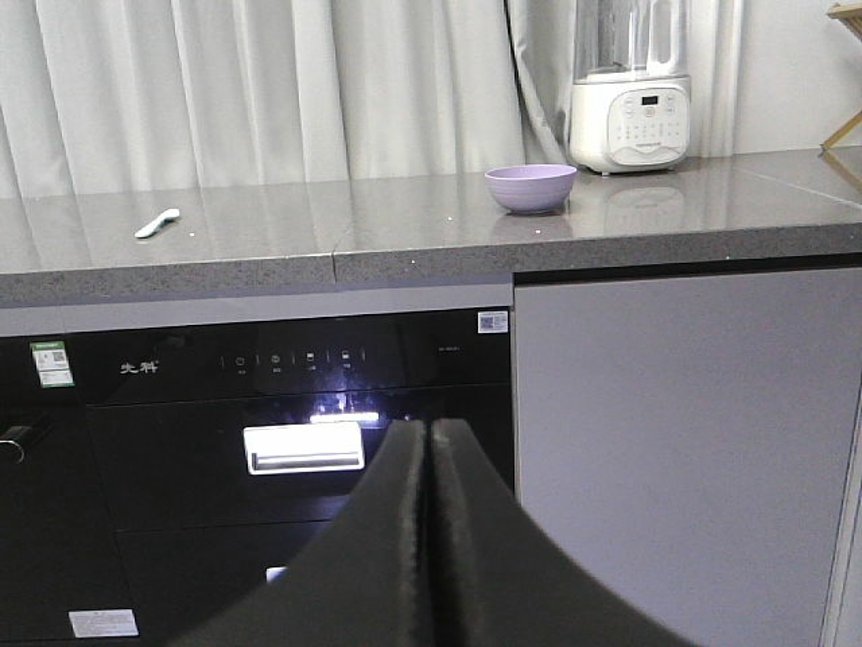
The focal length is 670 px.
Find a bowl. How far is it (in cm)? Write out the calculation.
Pixel: (532, 186)
Edge pixels: (489, 189), (571, 189)
Apparent size = 571 − 489 = 82 px
Real size ≈ 11.6 cm
Distance from the camera = focal length × real size ÷ apparent size = 670 × 11.6 ÷ 82 = 94.8 cm
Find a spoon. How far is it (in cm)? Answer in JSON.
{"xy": [155, 223], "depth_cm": 106.3}
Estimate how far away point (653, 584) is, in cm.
103.0
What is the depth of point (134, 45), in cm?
136.3
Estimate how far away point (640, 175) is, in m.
1.250
